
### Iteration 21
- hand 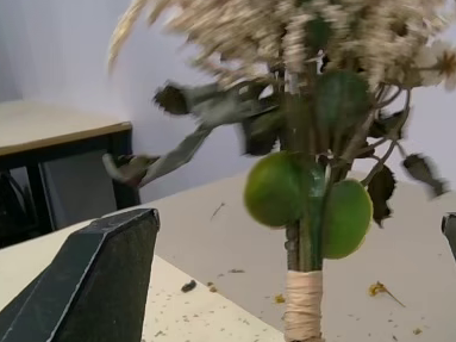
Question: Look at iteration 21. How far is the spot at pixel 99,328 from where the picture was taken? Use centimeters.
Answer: approx. 7.1 centimeters

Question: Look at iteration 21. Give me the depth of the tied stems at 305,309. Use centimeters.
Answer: approx. 11.8 centimeters


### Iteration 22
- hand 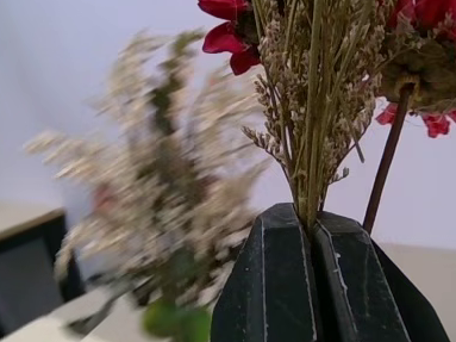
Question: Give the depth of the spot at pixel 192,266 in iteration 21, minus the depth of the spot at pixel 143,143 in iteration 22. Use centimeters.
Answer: 28.6 centimeters

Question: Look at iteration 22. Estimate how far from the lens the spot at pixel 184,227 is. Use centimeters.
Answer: approx. 25.4 centimeters

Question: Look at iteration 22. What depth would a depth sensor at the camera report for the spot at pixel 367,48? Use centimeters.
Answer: approx. 8.9 centimeters

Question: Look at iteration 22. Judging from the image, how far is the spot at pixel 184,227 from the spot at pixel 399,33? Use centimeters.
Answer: approx. 16.9 centimeters

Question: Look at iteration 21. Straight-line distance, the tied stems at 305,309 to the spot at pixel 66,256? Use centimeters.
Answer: approx. 6.6 centimeters

